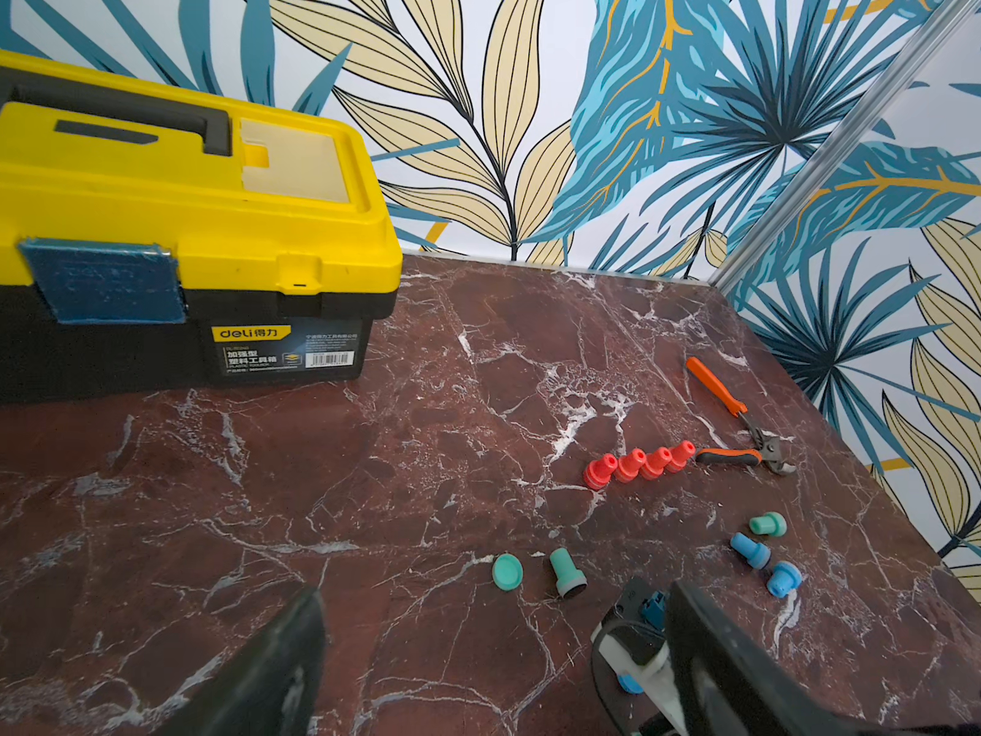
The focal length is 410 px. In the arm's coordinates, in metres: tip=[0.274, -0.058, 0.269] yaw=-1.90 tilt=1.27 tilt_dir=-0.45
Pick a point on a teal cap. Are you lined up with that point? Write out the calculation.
Teal cap: at (507, 568)
Where the gripper would land if lowered straight down: (351, 731)
Offset right in the image ≈ 0.107 m
Offset up in the image ≈ 0.106 m
Image right, in the arm's axes = (cos(yaw), sin(yaw)) = (cos(-1.90), sin(-1.90)) = (-0.323, -0.946)
Image up, in the arm's axes = (-sin(yaw), cos(yaw)) = (0.946, -0.323)
Move = offset right · image right + offset up · image up = 0.107 · (-0.323, -0.946) + 0.106 · (0.946, -0.323) = (0.066, -0.135) m
Target = tip + move = (0.274, -0.058) + (0.066, -0.135) = (0.340, -0.193) m
Distance to move = √(0.066² + (-0.135)²) = 0.150 m
Lined up (within 0.02 m)? 0.150 ≥ 0.02, so no
